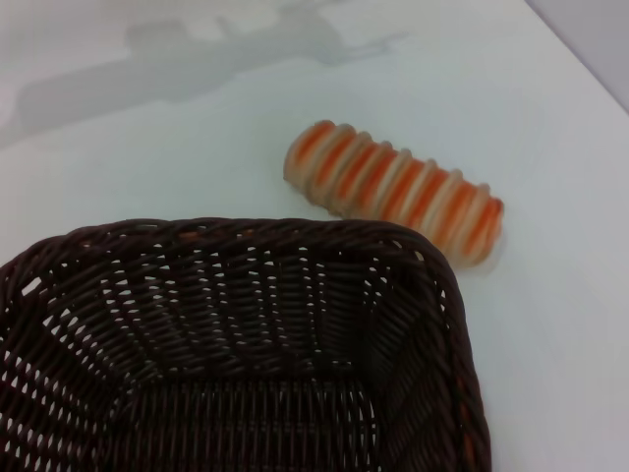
Depth to the spot at (360, 148), please.
=> 36.9 cm.
Which object lies further away from the lens, the bread @ (399, 191) or the spot at (142, 260)?
=> The bread @ (399, 191).
What's the camera depth reading for the spot at (90, 65)?
=> 46.1 cm.
Distance of the spot at (481, 243) from the lens?
=> 34.5 cm.
